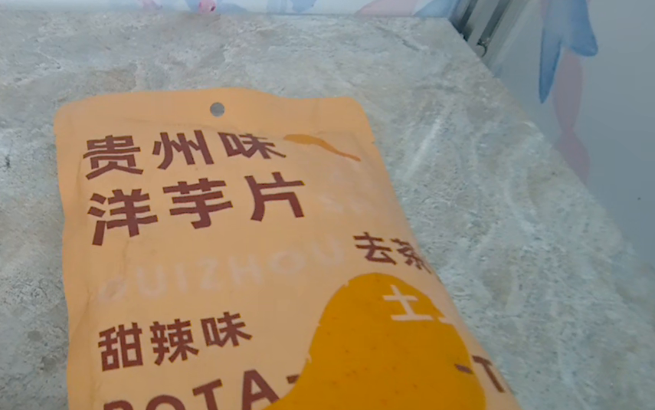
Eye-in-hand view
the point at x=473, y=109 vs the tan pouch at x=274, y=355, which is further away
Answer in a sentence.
Comparing how far the point at x=473, y=109 and the tan pouch at x=274, y=355 are from the camera, the farther is the point at x=473, y=109.
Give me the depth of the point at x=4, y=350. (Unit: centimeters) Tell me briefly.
The point at x=4, y=350 is at a depth of 16.5 cm.
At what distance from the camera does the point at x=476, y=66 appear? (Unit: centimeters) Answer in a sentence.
The point at x=476, y=66 has a depth from the camera of 42.9 cm.
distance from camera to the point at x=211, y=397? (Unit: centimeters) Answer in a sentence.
The point at x=211, y=397 appears at a camera distance of 14.4 cm.
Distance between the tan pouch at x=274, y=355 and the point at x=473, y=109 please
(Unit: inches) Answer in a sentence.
The straight-line distance between the tan pouch at x=274, y=355 and the point at x=473, y=109 is 10.4 in.
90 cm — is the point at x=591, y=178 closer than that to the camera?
yes
